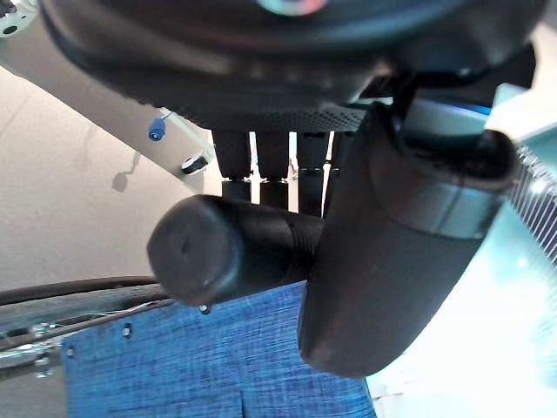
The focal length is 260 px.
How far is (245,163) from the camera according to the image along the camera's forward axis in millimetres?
140

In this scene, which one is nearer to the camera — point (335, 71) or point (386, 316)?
point (335, 71)

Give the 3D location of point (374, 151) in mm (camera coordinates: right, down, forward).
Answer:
(18, -14, 56)

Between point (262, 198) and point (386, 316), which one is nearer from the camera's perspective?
point (386, 316)

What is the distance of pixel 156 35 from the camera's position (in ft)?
0.134

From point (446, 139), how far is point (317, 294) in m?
0.055

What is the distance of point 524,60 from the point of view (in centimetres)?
5.2

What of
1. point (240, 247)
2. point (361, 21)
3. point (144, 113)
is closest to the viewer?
point (361, 21)

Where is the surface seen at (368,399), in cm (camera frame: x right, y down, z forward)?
(6.2, 14.3, 21.0)

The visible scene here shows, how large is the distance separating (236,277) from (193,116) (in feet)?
0.182

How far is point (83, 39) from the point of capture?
0.041 metres

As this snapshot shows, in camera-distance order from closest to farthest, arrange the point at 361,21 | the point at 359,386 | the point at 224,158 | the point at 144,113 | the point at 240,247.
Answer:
the point at 361,21
the point at 240,247
the point at 224,158
the point at 359,386
the point at 144,113

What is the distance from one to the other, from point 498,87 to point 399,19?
2.9 cm

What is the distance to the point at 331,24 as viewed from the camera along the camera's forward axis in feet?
0.133

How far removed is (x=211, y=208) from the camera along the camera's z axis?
6.8 cm

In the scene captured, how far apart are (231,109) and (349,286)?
0.053 m

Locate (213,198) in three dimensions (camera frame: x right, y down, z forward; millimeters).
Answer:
(-22, -6, 74)

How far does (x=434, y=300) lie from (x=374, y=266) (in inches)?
0.78

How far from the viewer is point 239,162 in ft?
0.453

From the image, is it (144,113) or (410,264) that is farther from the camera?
(144,113)

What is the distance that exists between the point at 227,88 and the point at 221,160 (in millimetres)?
86

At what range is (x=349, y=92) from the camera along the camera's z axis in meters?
0.057

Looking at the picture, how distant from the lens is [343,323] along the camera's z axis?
7.7 centimetres
